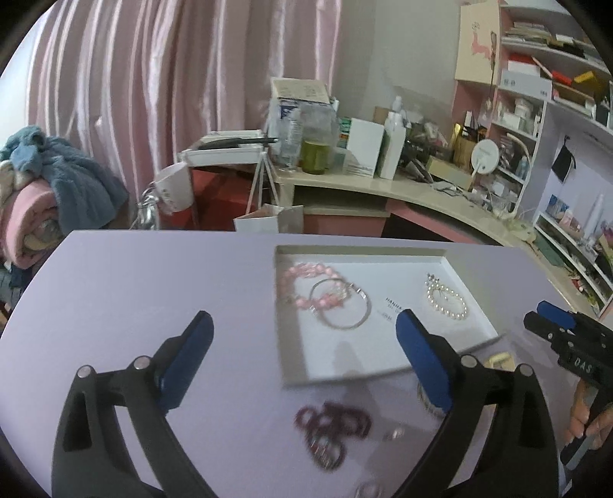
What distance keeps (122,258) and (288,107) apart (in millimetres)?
637

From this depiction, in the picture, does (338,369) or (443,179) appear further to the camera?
(443,179)

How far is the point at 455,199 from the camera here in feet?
2.497

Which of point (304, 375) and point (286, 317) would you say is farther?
point (286, 317)

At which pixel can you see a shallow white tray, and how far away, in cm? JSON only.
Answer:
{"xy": [383, 258], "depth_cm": 35.2}

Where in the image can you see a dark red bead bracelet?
(331, 431)

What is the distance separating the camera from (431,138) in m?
0.896

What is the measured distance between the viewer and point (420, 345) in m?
0.086

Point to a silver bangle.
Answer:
(342, 326)

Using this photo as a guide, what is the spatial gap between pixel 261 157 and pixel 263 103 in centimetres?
44.8

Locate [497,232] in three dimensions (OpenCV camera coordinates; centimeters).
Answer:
(64.0, -6.1, 59.1)

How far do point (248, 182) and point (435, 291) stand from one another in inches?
25.16

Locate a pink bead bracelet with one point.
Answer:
(303,273)

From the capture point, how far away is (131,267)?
0.914 ft

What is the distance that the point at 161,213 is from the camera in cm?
66.0

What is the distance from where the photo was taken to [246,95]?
76.5cm

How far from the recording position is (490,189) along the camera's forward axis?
804 millimetres

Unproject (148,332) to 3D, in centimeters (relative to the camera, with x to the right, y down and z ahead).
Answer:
(-17.5, 9.1, 20.7)

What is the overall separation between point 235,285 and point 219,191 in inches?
18.10

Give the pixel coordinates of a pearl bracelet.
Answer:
(446,301)

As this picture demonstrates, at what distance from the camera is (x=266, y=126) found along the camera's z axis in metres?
0.861

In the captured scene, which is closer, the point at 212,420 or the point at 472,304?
the point at 212,420
